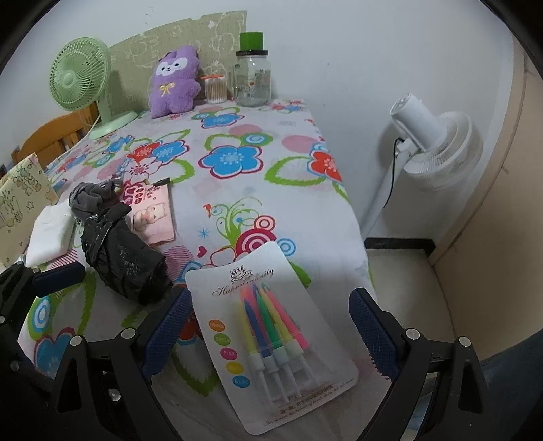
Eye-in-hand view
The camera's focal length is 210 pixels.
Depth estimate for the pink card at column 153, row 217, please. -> It's about 0.159 m away.
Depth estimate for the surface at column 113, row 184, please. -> It's about 0.175 m away.
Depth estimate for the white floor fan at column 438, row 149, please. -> It's about 0.369 m away.
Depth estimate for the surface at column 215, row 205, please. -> It's about 0.181 m away.
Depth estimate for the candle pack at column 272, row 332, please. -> It's about 0.106 m away.
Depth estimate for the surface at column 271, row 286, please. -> It's about 0.127 m away.
